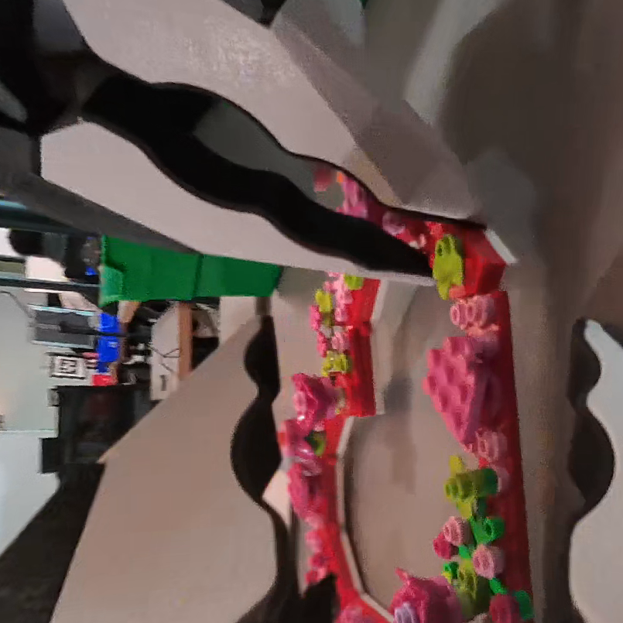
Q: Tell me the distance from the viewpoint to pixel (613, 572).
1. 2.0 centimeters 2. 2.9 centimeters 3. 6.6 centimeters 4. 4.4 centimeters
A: 3. 6.6 centimeters
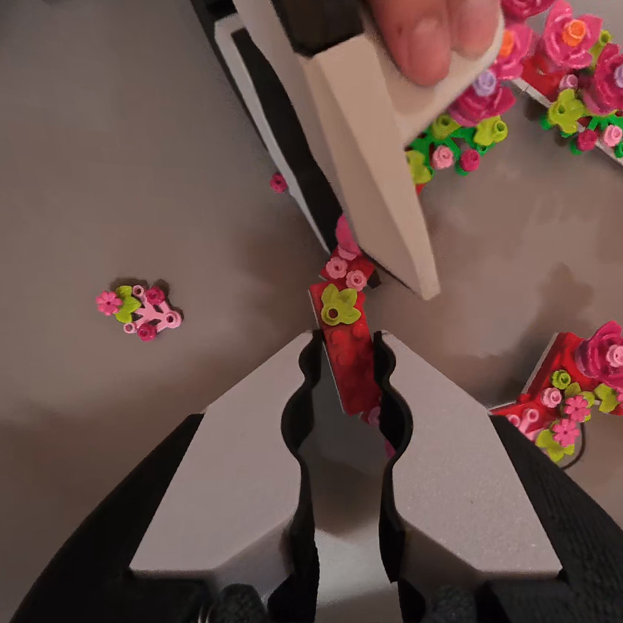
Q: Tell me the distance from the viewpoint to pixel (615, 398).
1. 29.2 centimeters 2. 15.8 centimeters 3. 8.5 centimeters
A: 2. 15.8 centimeters
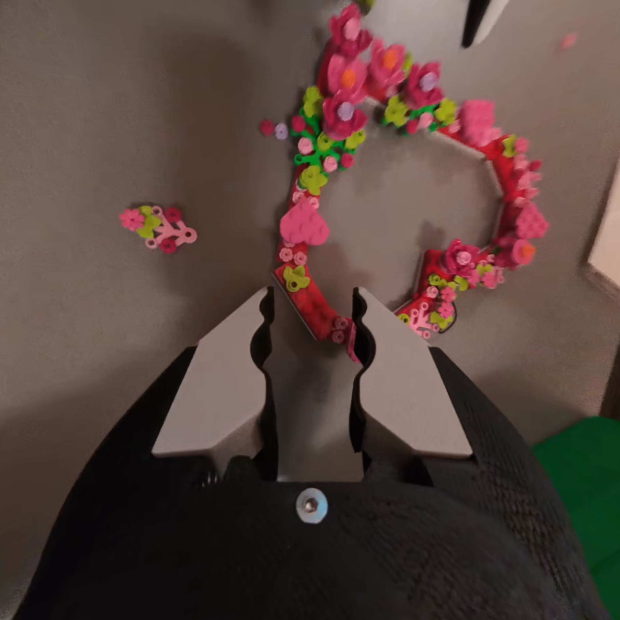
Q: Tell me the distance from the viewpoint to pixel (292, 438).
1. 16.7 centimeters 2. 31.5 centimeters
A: 1. 16.7 centimeters
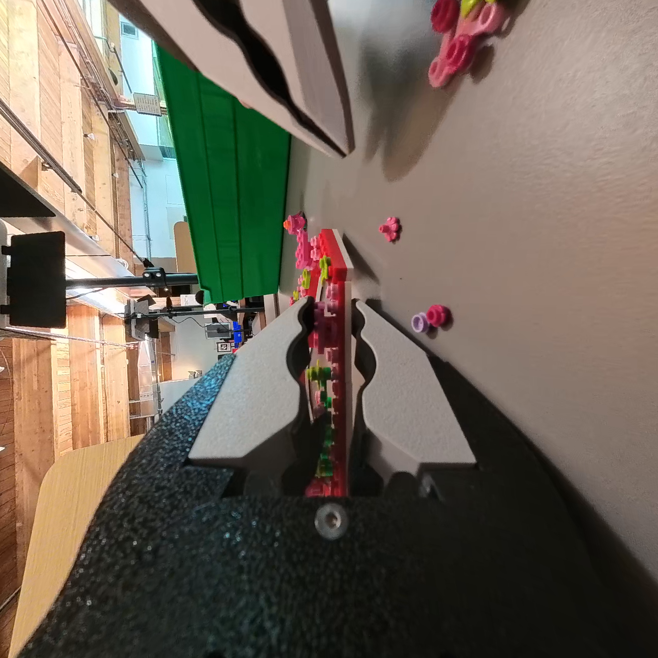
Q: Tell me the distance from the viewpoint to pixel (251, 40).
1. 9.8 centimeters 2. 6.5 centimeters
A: 1. 9.8 centimeters
